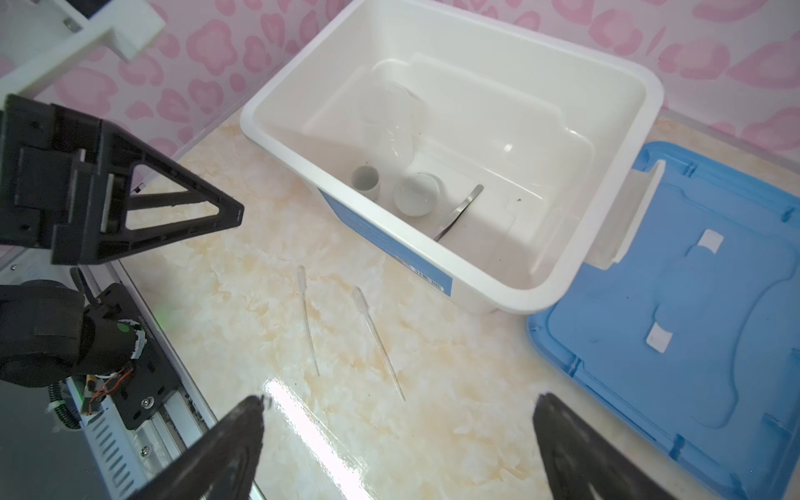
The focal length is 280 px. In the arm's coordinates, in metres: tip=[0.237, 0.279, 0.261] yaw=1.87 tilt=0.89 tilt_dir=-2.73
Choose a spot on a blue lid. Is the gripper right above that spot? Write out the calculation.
Blue lid: at (698, 297)
Spot straight below the gripper: (425, 391)
Error right in the image ≈ 0.314 m
Error up in the image ≈ 0.089 m
Image right, in the arm's axes = (cos(yaw), sin(yaw)) = (cos(1.87), sin(1.87)) = (-0.295, 0.956)
Image up, in the arm's axes = (-sin(yaw), cos(yaw)) = (-0.956, -0.295)
Move = error right * image right + error up * image up = 0.314 * (-0.295, 0.956) + 0.089 * (-0.956, -0.295) = (-0.178, 0.274) m
New position = tip + move = (0.237, 0.279) + (-0.178, 0.274) = (0.059, 0.553) m
Distance to move = sqrt((-0.178)^2 + 0.274^2) = 0.327 m
Lined up (within 0.02 m)? 0.327 >= 0.02, so no
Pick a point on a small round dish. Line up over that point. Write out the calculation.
Small round dish: at (415, 190)
Spot straight below the gripper: (425, 391)
Error right in the image ≈ -0.002 m
Error up in the image ≈ 0.244 m
Image right, in the arm's axes = (cos(yaw), sin(yaw)) = (cos(1.87), sin(1.87)) = (-0.295, 0.956)
Image up, in the arm's axes = (-sin(yaw), cos(yaw)) = (-0.956, -0.295)
Move = error right * image right + error up * image up = -0.002 * (-0.295, 0.956) + 0.244 * (-0.956, -0.295) = (-0.233, -0.074) m
New position = tip + move = (0.237, 0.279) + (-0.233, -0.074) = (0.004, 0.205) m
Distance to move = sqrt((-0.233)^2 + (-0.074)^2) = 0.244 m
Lined up to begin with (within 0.02 m)? 0.244 >= 0.02, so no
